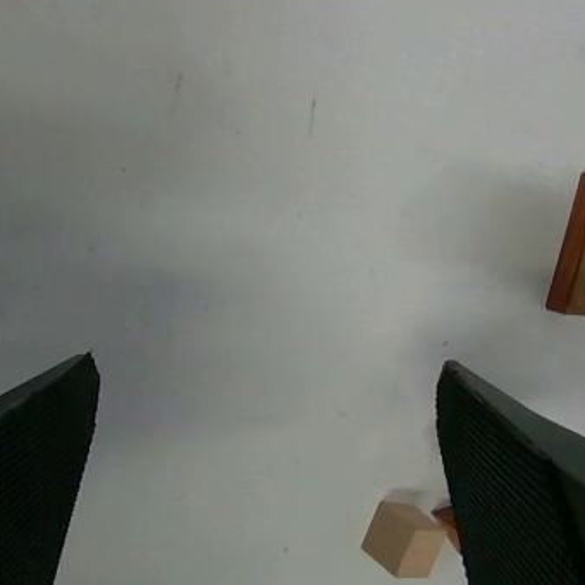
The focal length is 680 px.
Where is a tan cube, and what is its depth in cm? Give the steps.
Location: (403, 539)
Endpoints: (369, 523), (436, 557)
Size in pixels = sqrt((436 - 369)^2 + (557 - 523)^2) = 75 px
Actual size ≈ 4.0 cm
Depth = focal length * actual size / size in pixels = 680 * 4.0 / 75 = 36.3 cm
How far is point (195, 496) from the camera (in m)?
0.307
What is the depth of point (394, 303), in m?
0.349
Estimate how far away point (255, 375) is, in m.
0.308
